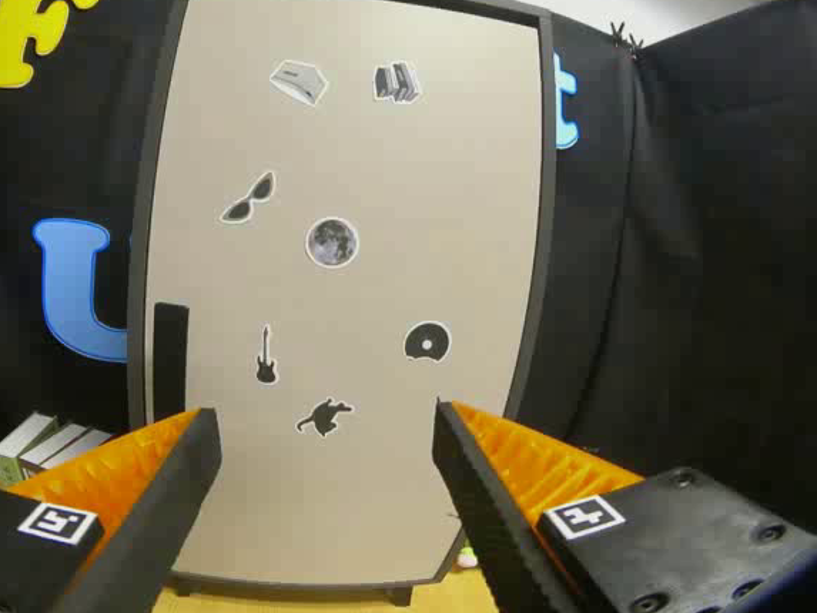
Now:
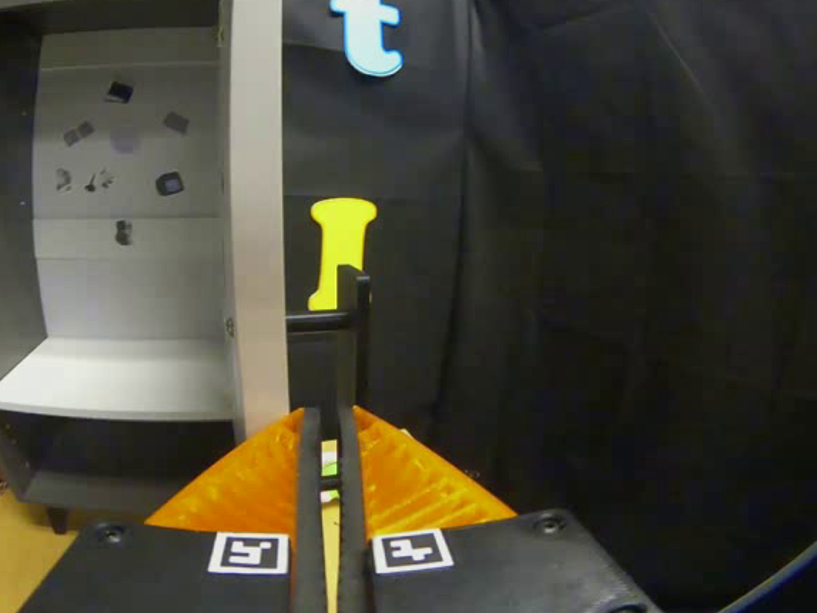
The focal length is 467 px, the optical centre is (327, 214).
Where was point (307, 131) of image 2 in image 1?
hidden
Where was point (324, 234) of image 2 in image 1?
hidden
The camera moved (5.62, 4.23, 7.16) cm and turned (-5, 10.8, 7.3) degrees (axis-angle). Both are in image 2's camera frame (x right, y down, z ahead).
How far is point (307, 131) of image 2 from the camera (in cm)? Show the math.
In image 1: hidden, so can't triangulate
Depth ≈ 103.4 cm
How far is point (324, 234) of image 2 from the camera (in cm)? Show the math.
In image 1: hidden, so can't triangulate
Depth ≈ 105.8 cm
